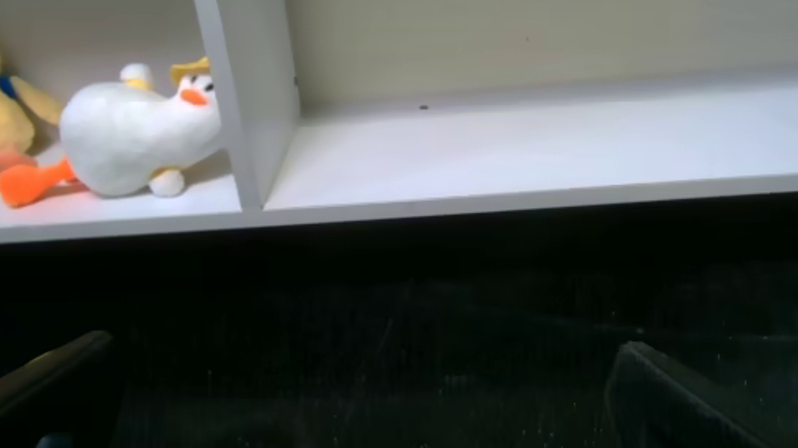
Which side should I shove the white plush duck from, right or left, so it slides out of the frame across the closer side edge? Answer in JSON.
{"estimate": "right"}
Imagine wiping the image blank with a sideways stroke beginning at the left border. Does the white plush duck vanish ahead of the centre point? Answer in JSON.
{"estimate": "yes"}
